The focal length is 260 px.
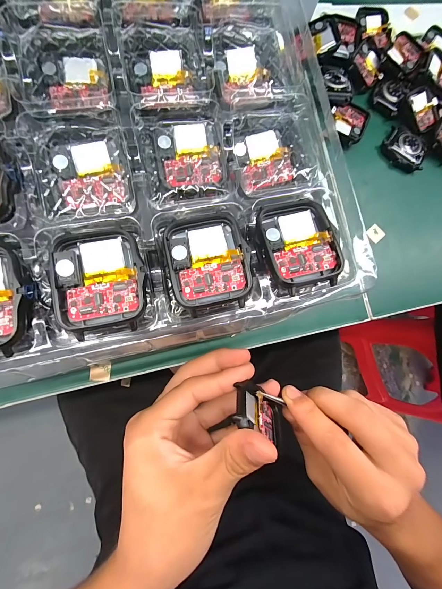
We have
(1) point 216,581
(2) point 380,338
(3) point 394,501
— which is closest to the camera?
(3) point 394,501

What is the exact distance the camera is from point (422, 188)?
0.902ft

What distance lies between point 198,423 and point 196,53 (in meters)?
0.24

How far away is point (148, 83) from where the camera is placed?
155 mm

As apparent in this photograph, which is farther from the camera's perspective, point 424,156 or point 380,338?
point 380,338

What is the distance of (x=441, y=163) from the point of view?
279mm

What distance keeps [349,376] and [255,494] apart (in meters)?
0.86

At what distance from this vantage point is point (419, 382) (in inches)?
41.44

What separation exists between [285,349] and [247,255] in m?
0.46

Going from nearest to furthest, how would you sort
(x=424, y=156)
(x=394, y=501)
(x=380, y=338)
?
1. (x=394, y=501)
2. (x=424, y=156)
3. (x=380, y=338)

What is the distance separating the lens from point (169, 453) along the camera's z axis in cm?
16.0

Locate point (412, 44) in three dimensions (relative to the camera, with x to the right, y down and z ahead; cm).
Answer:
(20.0, -26.0, 27.6)

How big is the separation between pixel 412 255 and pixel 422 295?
40 millimetres

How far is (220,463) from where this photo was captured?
14.9cm

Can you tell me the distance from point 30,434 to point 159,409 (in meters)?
1.12

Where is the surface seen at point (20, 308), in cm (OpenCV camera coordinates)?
(-8.3, 0.6, 10.9)

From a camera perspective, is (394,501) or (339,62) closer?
(394,501)

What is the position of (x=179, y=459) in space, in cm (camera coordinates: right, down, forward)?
(-2.5, 10.0, 16.1)

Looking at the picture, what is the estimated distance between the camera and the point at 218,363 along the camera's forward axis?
0.653 ft

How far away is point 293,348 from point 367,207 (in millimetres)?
333

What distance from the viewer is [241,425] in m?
0.16

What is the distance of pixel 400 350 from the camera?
3.491 ft

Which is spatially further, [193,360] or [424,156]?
[424,156]
